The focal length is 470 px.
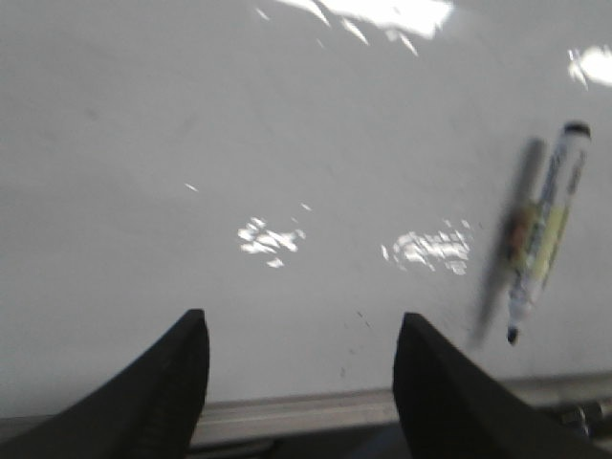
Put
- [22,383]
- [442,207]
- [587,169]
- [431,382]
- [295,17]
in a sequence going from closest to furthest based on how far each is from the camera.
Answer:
[431,382], [22,383], [295,17], [442,207], [587,169]

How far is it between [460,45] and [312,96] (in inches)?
3.56

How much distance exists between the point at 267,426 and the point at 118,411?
173mm

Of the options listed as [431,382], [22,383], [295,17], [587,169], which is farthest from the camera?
[587,169]

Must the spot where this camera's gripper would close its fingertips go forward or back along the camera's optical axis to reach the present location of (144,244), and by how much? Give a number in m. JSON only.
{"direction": "forward", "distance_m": 0.086}

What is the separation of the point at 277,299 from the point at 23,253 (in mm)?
108

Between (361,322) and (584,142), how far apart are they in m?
0.157

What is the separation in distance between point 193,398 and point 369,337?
0.167m

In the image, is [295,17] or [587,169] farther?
[587,169]

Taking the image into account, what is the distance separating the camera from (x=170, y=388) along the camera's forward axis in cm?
8.0

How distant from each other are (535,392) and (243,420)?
187 mm

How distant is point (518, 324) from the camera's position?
28.2cm

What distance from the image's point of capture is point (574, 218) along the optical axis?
11.73 inches

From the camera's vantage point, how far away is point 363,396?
0.822 feet

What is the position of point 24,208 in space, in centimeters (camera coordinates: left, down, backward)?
(10.9, -0.1, -18.4)

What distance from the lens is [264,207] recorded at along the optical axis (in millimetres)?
220

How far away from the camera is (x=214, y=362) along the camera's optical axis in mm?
219

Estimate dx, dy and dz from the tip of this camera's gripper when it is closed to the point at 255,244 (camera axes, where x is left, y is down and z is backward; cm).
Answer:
(2.3, -1.7, -10.4)

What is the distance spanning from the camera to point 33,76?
18.1 centimetres

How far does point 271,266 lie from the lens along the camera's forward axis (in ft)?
0.737

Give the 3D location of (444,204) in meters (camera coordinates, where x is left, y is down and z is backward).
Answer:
(-0.075, -0.004, -0.259)

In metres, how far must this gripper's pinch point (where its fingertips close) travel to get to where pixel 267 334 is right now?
0.116

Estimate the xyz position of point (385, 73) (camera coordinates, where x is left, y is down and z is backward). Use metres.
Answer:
(-0.040, -0.069, -0.237)

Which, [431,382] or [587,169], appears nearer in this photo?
[431,382]

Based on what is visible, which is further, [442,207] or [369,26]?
[442,207]

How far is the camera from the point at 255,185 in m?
0.218

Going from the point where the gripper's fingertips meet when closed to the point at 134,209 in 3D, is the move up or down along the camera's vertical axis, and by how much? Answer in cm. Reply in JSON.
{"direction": "up", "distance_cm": 3.3}
